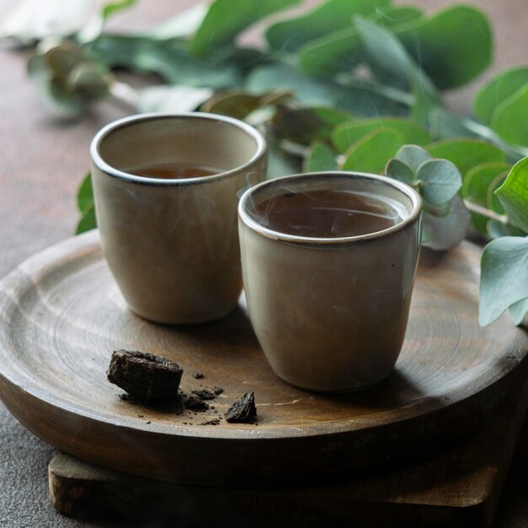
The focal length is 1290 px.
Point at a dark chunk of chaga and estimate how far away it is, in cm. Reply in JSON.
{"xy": [144, 374], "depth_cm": 53.1}
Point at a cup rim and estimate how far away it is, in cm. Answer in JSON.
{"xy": [332, 239], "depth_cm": 51.1}
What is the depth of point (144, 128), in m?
0.628
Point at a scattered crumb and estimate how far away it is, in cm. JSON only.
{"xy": [242, 409], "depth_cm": 52.5}
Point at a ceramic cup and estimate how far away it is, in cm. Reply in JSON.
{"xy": [330, 285], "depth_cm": 51.9}
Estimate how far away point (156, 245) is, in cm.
58.7
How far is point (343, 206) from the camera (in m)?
0.563
